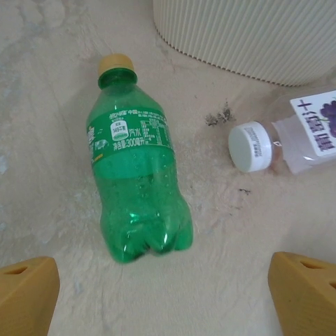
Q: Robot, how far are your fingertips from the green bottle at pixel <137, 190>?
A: ~84 mm
